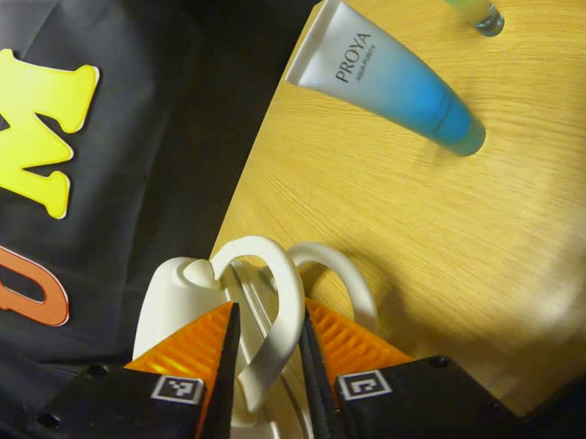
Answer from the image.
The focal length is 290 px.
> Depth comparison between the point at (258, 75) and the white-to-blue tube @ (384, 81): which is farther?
the point at (258, 75)
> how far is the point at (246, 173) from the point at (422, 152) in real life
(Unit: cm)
about 35.1 centimeters
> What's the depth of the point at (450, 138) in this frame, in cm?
about 13.7 centimeters
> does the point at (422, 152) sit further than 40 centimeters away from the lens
no
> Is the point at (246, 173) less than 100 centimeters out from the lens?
yes
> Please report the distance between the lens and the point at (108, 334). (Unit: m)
about 0.550 meters
